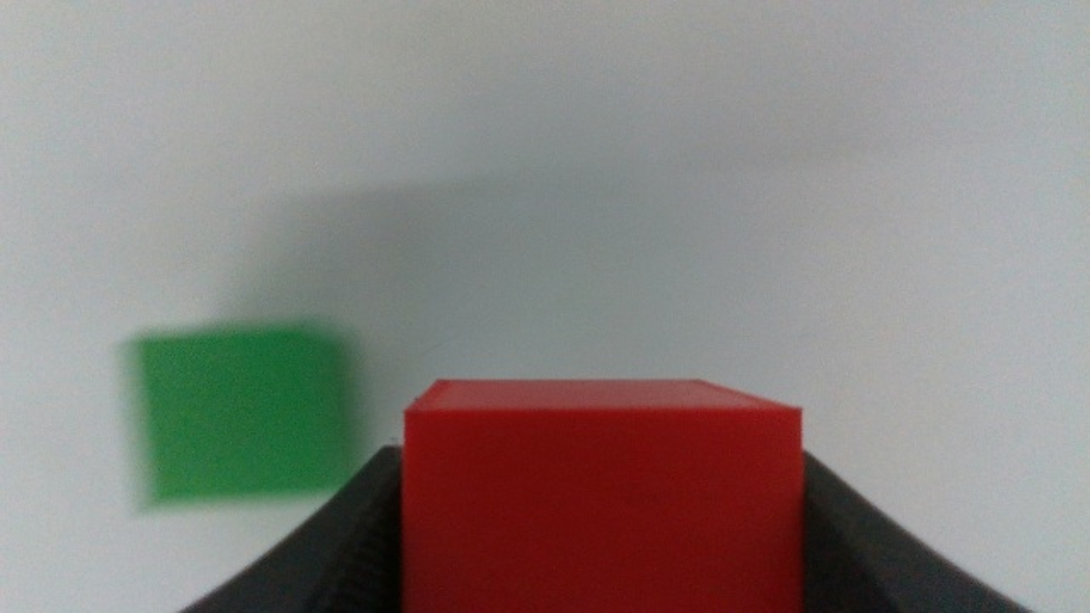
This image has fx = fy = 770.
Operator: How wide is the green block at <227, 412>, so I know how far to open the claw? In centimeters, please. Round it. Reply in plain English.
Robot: Approximately 4 cm.
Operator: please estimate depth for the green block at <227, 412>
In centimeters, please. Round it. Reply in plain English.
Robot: The green block at <227, 412> sits about 20 cm away.
